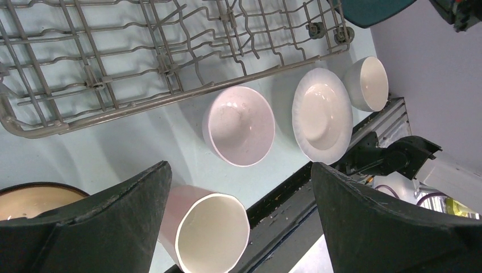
Please determine whether the white bowl seen at (238, 120) is within 0.14 metres of the gripper's fingertips in straight-line distance.
no

Which vertical direction in the image is the pink mug from the white bowl seen at (238, 120)? Answer up or down.
down

is the robot's hand on the left or right of the pink mug in this shot?
right

